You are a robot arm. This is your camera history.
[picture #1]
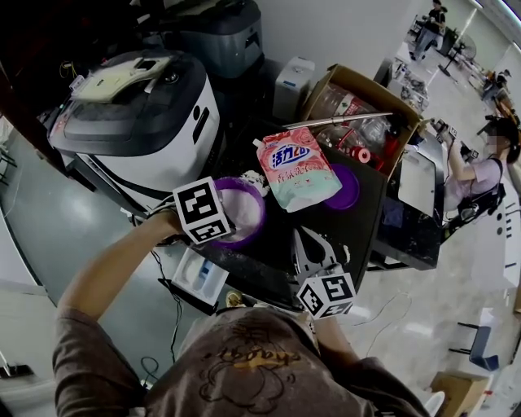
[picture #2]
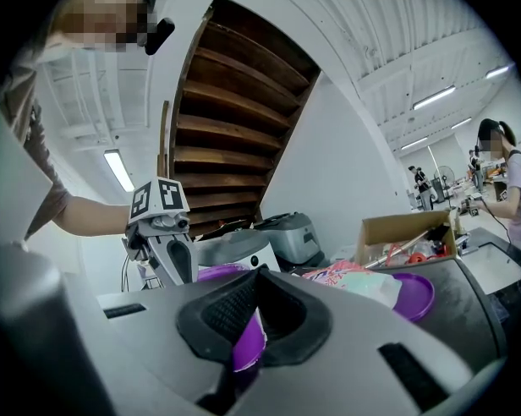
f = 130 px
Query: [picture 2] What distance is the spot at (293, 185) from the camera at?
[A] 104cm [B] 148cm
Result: B
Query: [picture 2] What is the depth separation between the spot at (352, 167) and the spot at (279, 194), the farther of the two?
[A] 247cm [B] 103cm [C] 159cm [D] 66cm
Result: D
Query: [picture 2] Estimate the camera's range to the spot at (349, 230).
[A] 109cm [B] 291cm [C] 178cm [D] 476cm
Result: A
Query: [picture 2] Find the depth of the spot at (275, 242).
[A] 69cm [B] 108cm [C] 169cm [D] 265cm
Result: B
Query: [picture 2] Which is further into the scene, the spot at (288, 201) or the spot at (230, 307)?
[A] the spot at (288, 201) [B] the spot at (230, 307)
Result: A
